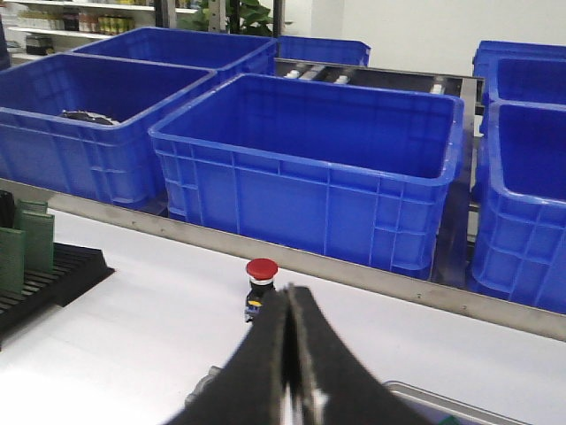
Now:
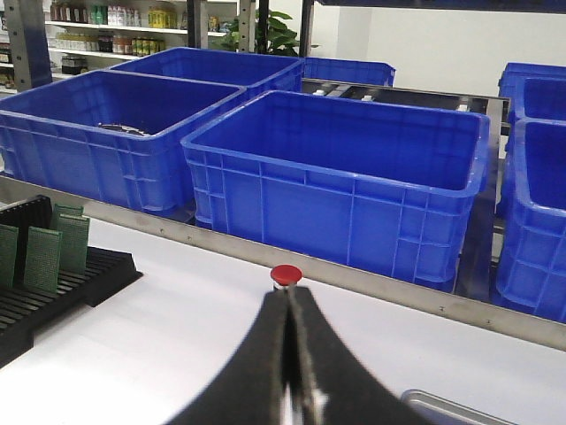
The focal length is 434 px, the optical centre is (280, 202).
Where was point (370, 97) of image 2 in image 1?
[345, 78]
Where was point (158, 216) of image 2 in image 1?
[129, 209]
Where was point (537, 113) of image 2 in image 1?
[510, 94]
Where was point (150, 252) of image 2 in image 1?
[122, 247]
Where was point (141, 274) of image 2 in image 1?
[113, 271]
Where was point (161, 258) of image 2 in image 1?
[133, 253]
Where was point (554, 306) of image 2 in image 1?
[529, 291]
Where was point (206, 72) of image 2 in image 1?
[176, 53]
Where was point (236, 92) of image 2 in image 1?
[206, 76]
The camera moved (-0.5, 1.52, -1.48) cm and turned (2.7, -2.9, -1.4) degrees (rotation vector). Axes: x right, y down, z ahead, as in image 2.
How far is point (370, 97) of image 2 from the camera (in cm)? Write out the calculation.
Same point in image 1: (345, 78)
Lens distortion: small
Corrected for the turn = (345, 78) rotated by (-2.7, 2.9, 1.4) degrees = (369, 101)
Parallax in y = 101 - 97 = 4 px, too small to triangulate
Estimated depth ~ 146.4 cm
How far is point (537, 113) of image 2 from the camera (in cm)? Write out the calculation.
Same point in image 1: (510, 94)
Lens distortion: small
Corrected for the turn = (510, 94) rotated by (-2.7, 2.9, 1.4) degrees = (539, 119)
Parallax in y = 119 - 113 = 6 px, too small to triangulate
Estimated depth ~ 98.8 cm
